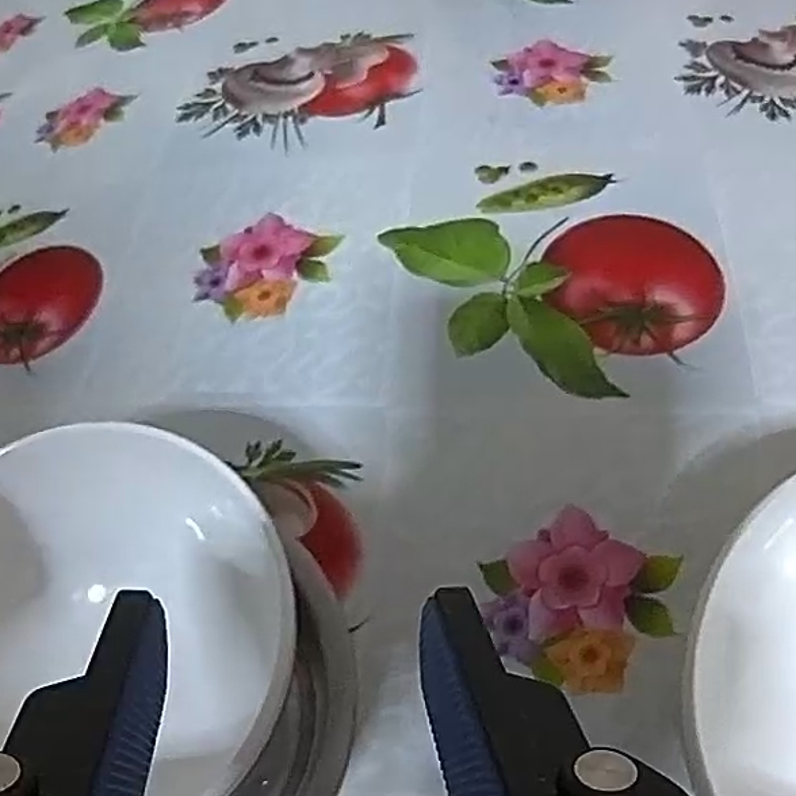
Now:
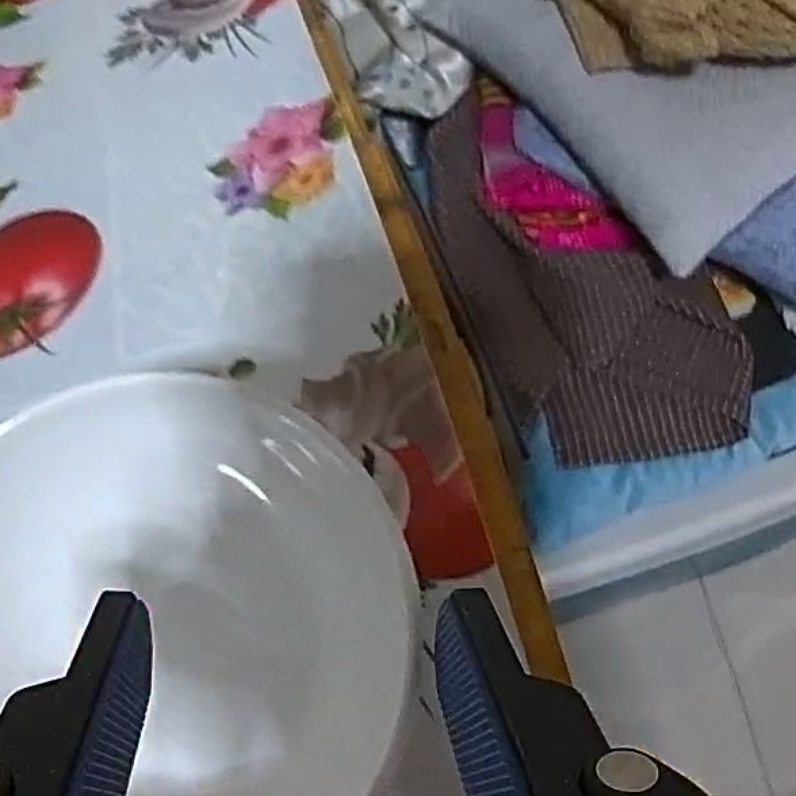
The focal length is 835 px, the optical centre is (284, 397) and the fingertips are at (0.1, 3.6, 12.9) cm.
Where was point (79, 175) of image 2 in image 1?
[681, 194]
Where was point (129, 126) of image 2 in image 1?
[721, 162]
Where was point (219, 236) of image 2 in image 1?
out of view
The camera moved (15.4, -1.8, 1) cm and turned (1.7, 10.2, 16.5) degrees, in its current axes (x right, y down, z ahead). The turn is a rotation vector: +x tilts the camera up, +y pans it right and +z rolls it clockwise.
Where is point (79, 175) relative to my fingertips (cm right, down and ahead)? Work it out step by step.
Same point in image 1: (681, 194)
Lens distortion: too large to triangulate
Estimated depth ~ 30.5 cm
Right of the camera ~ -7.9 cm
Down from the camera ~ -8.5 cm
Offset = (right, down, depth) - fingertips = (-7.9, -8.5, 30.5) - (0.1, 3.6, 12.9) = (-8.0, -12.1, 17.6) cm
Is that point where the fingertips would close? no
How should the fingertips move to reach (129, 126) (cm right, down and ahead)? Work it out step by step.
Same point in image 1: (721, 162)
Lens distortion: too large to triangulate
Estimated depth ~ 31.4 cm
Right of the camera ~ -6.1 cm
Down from the camera ~ -10.7 cm
Offset = (right, down, depth) - fingertips = (-6.1, -10.7, 31.4) - (0.1, 3.6, 12.9) = (-6.2, -14.3, 18.5) cm
Is that point where the fingertips would close? no
